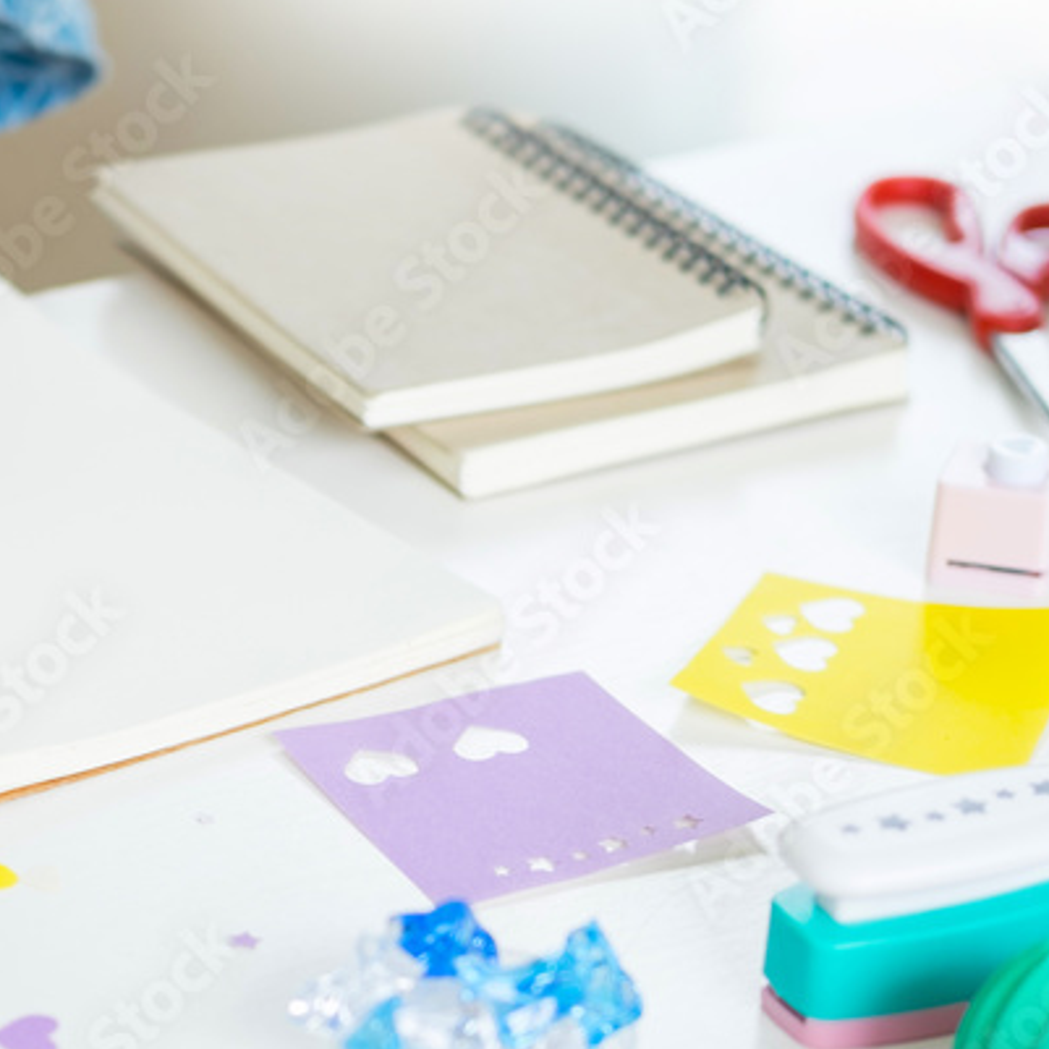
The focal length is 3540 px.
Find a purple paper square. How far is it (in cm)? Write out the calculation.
Location: (514, 788)
Edges: (289, 757), (765, 809)
Apparent size = √((765 - 289)² + (809 - 757)²) = 479 px
Physical size ≈ 9.8 cm
Depth = focal length · physical size / apparent size = 3540 · 9.8 / 479 = 72.4 cm
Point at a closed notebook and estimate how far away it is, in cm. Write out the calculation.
Location: (435, 268)
Edges: (95, 200), (759, 320)
Apparent size = √((759 - 95)² + (320 - 200)²) = 675 px
Physical size ≈ 17.1 cm
Depth = focal length · physical size / apparent size = 3540 · 17.1 / 675 = 89.7 cm
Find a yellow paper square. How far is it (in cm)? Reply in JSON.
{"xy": [890, 670], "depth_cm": 76.0}
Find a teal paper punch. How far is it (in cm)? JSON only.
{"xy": [932, 901], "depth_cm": 64.2}
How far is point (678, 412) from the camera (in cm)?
84.5
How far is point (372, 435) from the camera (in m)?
0.864
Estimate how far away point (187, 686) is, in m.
0.741
